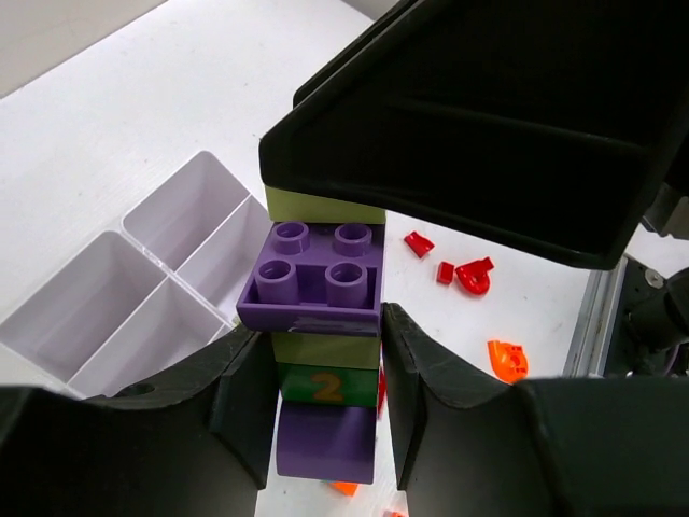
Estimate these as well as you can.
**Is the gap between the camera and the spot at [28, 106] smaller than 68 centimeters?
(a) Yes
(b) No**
a

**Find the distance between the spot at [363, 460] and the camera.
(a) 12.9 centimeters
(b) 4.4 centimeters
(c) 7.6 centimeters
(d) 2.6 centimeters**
a

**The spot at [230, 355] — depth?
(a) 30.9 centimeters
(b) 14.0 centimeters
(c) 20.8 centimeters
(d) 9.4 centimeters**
d

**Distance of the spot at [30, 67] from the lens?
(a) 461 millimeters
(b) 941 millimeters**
a

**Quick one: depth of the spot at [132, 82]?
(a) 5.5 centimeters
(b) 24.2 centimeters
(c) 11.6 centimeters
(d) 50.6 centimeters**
d

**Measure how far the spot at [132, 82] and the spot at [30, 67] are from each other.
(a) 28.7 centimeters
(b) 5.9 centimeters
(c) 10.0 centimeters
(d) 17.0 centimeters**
c

